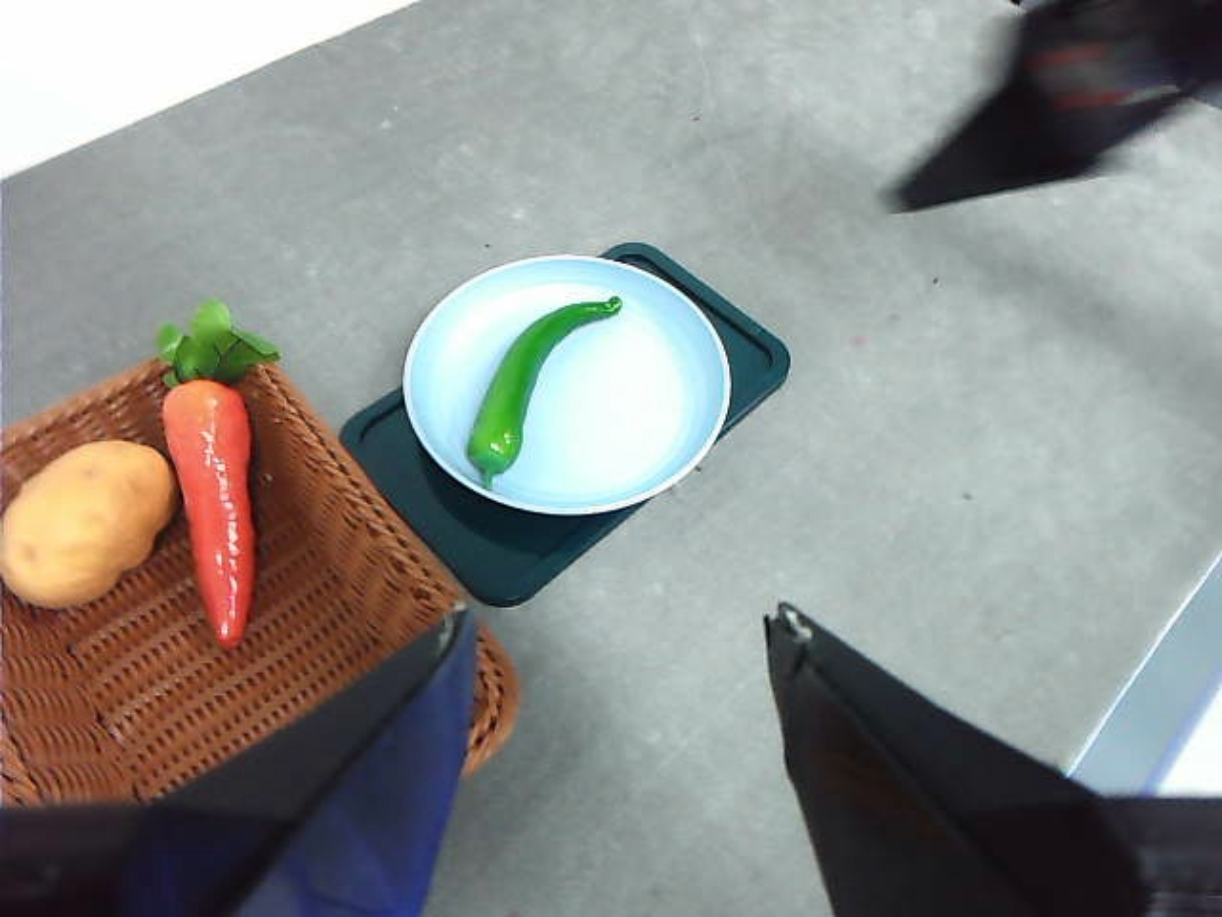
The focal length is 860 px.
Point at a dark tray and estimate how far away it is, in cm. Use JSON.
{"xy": [506, 553], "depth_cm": 49.2}
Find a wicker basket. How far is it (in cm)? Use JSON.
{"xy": [125, 698], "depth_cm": 42.7}
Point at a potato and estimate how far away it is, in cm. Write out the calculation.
Location: (83, 524)
Opposite edges: (42, 470), (125, 570)
Size in the image = √((125 - 42)² + (570 - 470)²) = 130 px
True size ≈ 6.3 cm
Depth = focal length · true size / size in the image = 860 · 6.3 / 130 = 41.7 cm
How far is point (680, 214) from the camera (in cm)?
66.3
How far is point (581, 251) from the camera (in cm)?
63.8
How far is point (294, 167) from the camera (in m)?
0.667
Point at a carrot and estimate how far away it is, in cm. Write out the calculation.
Location: (205, 419)
Opposite edges: (216, 302), (232, 645)
Size in the image = √((232 - 216)² + (645 - 302)²) = 343 px
True size ≈ 17.6 cm
Depth = focal length · true size / size in the image = 860 · 17.6 / 343 = 44.1 cm
